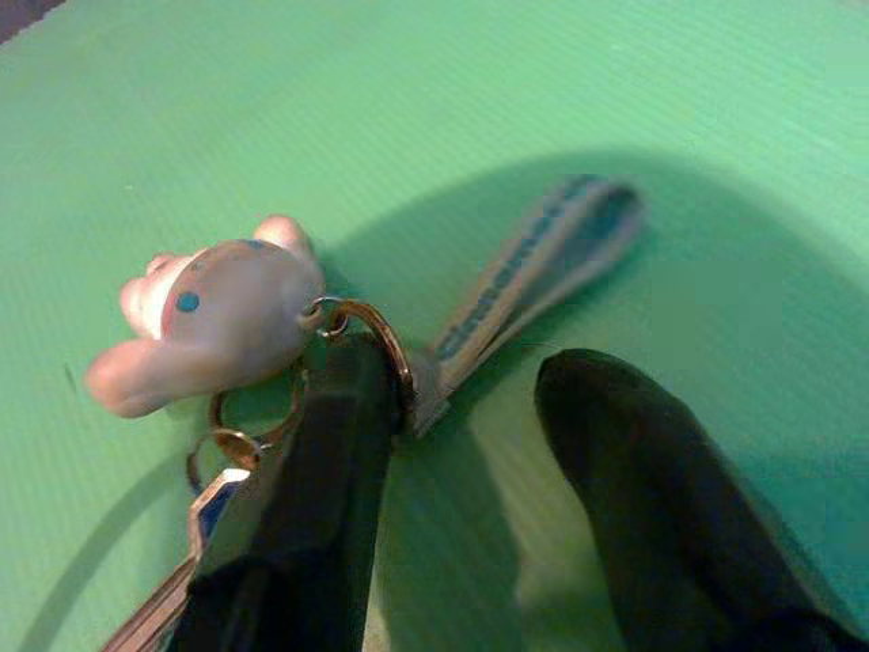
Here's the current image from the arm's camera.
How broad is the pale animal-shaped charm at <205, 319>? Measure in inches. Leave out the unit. 1.1
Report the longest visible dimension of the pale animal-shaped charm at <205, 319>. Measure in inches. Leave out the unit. 1.7
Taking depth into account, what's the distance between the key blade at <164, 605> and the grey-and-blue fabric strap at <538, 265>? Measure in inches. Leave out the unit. 3.7
